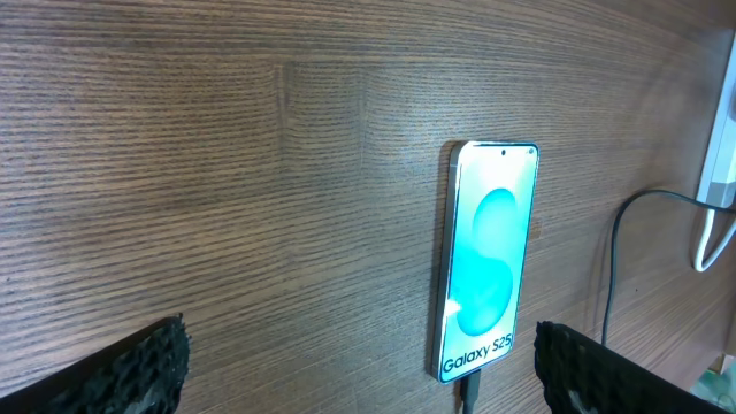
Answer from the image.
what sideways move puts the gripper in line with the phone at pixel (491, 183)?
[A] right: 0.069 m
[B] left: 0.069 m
A
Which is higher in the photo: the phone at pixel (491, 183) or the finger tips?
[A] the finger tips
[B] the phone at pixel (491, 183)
B
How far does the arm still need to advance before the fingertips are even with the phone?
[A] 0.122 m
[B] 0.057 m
A
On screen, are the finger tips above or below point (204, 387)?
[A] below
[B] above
B
